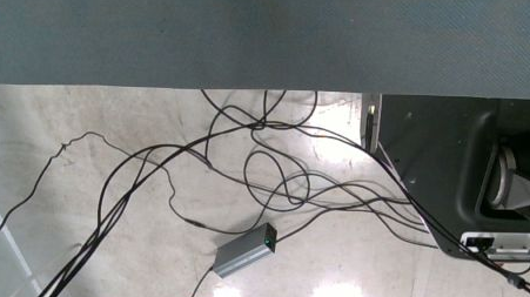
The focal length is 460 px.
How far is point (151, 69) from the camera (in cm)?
19.3
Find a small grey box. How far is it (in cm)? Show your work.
Pixel: (253, 245)
Edge pixels: (213, 266), (276, 234)
Apparent span = √((276 - 213)² + (266 - 234)²) = 71 px
Physical span ≈ 21.6 cm
Distance = focal length × physical span / apparent span = 460 × 21.6 / 71 = 139.9 cm
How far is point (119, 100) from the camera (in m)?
1.16
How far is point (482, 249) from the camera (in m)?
1.01
